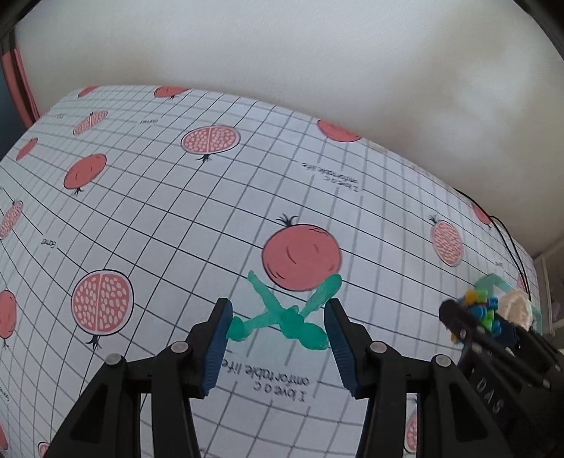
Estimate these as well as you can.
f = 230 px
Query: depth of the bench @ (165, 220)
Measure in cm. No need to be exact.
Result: approx. 19 centimetres
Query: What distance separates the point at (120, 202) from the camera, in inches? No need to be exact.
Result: approx. 8 inches
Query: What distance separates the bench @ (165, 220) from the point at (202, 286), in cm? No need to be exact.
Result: approx. 7 centimetres
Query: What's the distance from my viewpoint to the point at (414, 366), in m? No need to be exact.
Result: approx. 0.06 metres
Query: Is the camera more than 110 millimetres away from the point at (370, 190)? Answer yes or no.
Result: yes
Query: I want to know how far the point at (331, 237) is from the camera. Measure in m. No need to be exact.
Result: approx. 0.21 metres
